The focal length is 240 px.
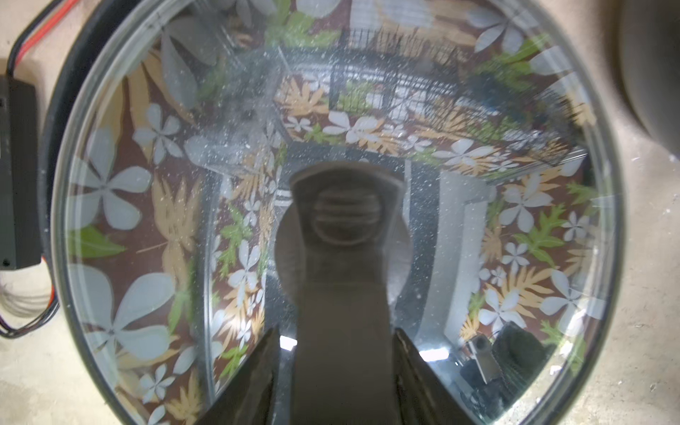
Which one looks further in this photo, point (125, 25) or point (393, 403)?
point (125, 25)

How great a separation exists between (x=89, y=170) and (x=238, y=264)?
3.43 inches

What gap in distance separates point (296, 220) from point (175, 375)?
0.421 ft

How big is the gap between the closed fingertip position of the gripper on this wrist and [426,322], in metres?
0.103

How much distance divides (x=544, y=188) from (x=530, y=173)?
1.1 centimetres

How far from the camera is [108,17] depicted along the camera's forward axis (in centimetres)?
9.0

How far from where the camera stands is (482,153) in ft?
0.527

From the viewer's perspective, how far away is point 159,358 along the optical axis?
124mm

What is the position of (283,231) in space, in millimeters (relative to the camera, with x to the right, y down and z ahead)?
(-16, 6, 68)

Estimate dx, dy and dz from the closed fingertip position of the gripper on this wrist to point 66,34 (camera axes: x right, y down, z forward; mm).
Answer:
(-224, -185, 100)

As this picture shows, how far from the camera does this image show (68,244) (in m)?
0.102

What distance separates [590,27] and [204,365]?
1.288ft

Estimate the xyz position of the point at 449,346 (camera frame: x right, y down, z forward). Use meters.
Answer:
(0.079, 0.091, 0.167)

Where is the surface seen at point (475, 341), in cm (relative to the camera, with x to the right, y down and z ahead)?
(9.4, 8.5, 16.3)

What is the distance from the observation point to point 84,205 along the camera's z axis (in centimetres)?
10.7

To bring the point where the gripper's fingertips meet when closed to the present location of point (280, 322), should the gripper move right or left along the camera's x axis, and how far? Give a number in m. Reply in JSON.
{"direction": "left", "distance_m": 0.042}

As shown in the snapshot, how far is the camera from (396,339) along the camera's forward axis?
88 millimetres

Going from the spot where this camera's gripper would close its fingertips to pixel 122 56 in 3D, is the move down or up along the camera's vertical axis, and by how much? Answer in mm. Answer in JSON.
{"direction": "up", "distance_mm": 109}

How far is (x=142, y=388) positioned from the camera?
0.113m

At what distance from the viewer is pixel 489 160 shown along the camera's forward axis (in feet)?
0.527

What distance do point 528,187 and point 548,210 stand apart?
0.017 m

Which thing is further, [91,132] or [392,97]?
[392,97]

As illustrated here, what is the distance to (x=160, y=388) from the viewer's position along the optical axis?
0.118m

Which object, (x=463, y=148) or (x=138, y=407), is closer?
(x=138, y=407)

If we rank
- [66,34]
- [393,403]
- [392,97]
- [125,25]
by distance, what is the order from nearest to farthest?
[393,403] → [125,25] → [392,97] → [66,34]

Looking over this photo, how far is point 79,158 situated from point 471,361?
0.239 meters

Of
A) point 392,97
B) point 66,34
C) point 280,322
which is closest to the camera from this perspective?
point 392,97
